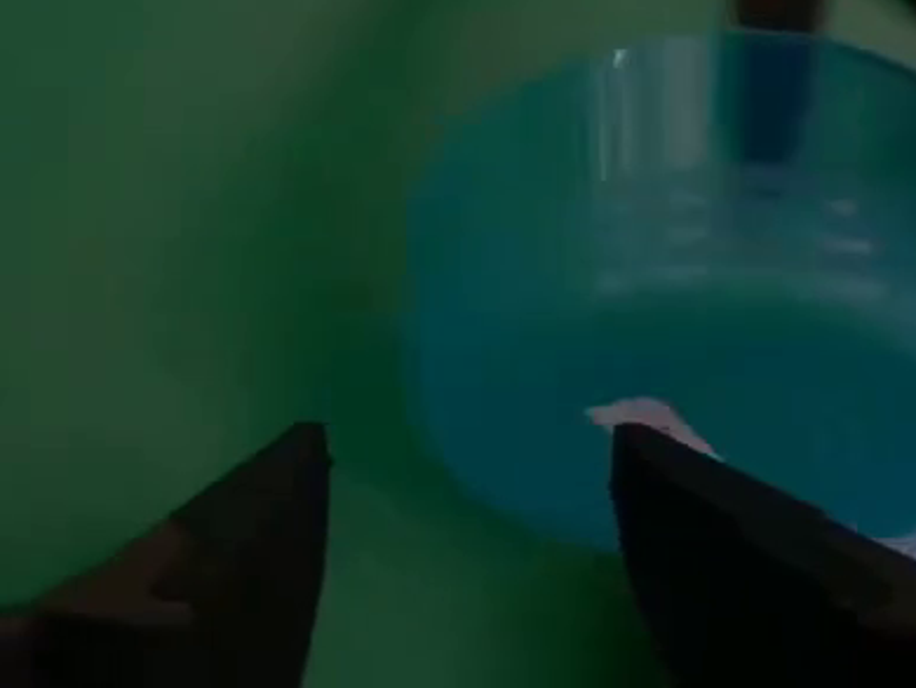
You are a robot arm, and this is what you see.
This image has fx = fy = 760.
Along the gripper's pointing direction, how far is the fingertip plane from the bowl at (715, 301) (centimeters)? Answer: 0.8
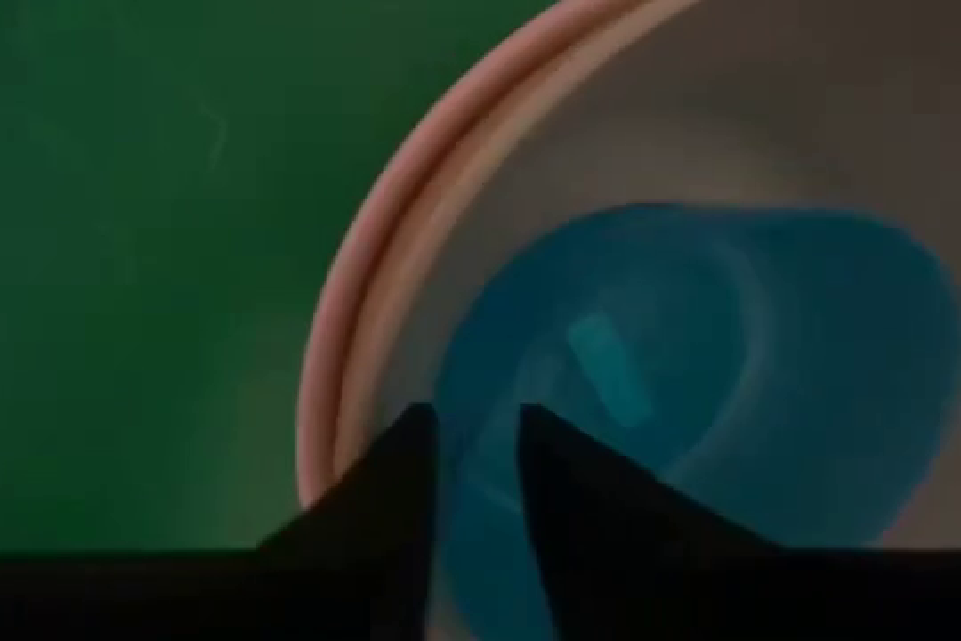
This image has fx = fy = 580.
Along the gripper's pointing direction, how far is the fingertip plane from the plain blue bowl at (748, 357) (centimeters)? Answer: 3.8
